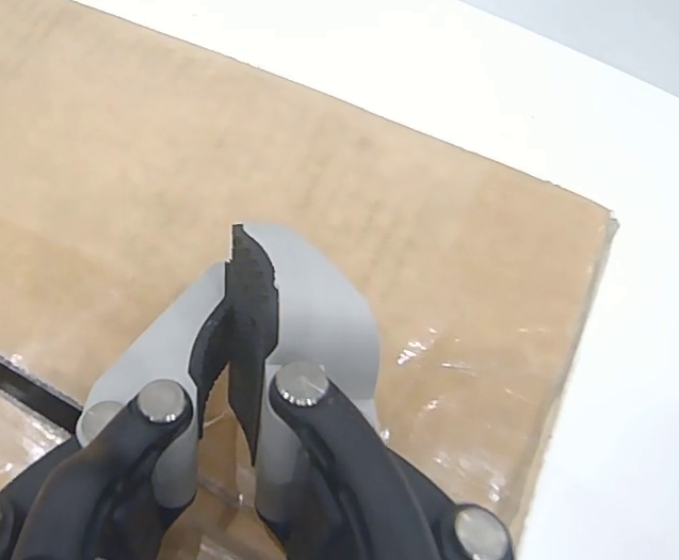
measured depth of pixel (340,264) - 5.5 inches.
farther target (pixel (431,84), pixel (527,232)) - Pixel (431,84).
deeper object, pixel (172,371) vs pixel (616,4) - Pixel (616,4).
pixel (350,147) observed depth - 6.1 inches.
